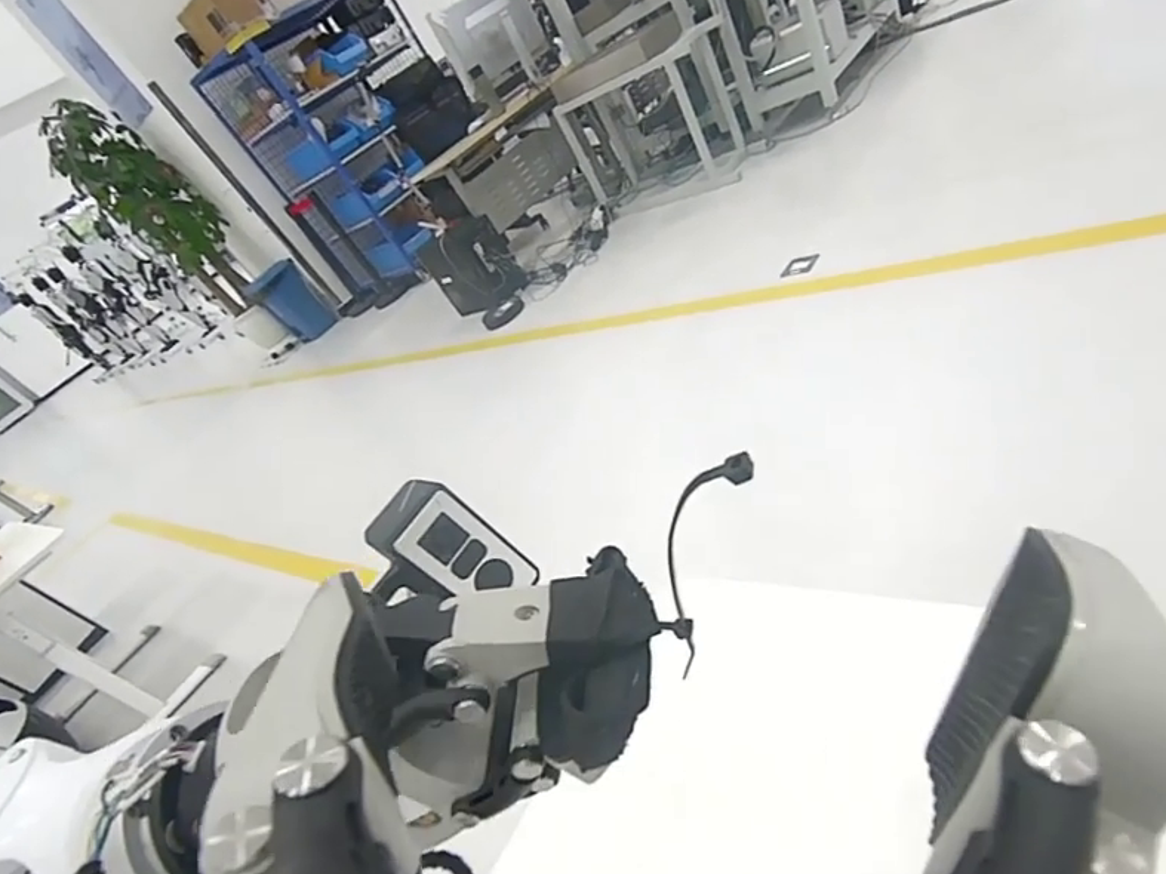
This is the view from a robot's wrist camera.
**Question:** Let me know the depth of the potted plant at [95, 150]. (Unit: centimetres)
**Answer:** Approximately 416.0 centimetres.

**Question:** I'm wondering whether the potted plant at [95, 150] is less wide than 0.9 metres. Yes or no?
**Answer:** yes

